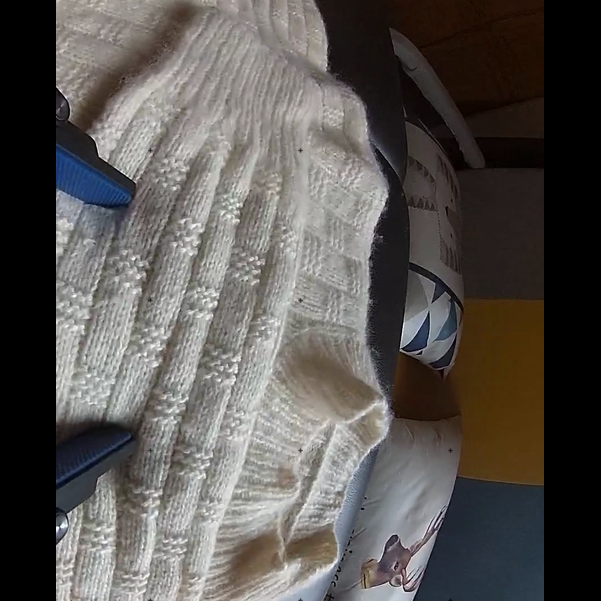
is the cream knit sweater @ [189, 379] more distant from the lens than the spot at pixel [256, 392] no
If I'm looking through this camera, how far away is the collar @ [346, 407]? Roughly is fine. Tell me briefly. 16 centimeters from the camera.
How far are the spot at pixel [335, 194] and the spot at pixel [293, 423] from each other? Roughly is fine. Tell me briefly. 12 centimeters
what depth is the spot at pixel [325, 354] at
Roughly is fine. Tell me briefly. Roughly 17 centimeters from the viewpoint.
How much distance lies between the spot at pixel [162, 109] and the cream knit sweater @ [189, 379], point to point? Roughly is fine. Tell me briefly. roughly 10 centimeters
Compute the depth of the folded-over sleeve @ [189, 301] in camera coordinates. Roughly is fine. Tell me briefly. Maybe 11 centimeters.
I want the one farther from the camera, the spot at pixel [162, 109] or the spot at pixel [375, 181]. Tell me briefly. The farther one is the spot at pixel [375, 181].
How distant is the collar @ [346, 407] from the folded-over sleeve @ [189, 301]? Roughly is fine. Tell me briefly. I'd say 9 centimeters.
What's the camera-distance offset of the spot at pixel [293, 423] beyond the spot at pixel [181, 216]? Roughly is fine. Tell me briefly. 4 centimeters more distance.
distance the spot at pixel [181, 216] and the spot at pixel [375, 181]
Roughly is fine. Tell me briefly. Straight line: 13 centimeters.
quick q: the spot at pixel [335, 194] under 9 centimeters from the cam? no
